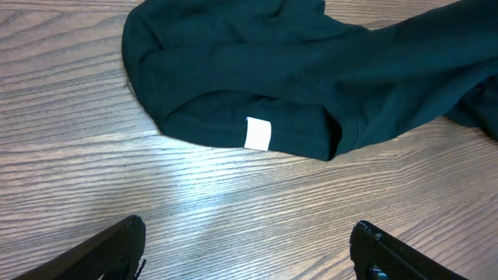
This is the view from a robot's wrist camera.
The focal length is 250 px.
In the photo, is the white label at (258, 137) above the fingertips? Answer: Yes.
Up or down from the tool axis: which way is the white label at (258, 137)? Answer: Move the gripper down.
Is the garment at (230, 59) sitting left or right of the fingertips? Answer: Left, that's it.
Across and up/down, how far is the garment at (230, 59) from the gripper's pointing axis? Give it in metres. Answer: You'd move 0.020 m to the left and 0.032 m up.
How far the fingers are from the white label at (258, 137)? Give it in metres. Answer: The white label at (258, 137) is 0.178 m away.
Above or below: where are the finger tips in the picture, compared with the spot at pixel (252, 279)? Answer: The finger tips appear above the spot at pixel (252, 279) in the picture.
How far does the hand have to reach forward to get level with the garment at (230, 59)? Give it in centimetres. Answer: About 20.7 cm, forward only.
